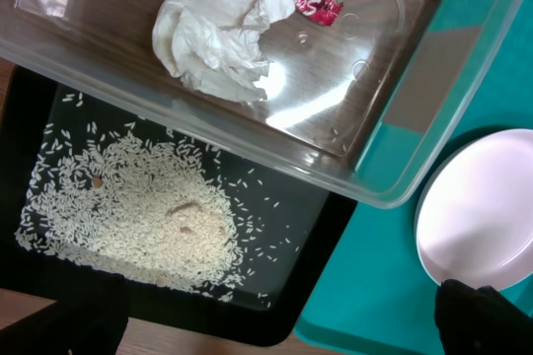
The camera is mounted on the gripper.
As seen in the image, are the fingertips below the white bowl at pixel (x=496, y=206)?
Yes.
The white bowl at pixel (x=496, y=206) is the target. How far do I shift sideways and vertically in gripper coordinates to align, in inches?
Right 9.2 in, then down 4.3 in.
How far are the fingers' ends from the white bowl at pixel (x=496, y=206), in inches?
About 13.6 in.
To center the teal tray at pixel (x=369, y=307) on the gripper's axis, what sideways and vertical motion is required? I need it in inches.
Right 3.8 in, then down 8.7 in.
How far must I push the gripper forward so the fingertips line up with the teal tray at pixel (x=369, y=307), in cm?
About 19.2 cm.
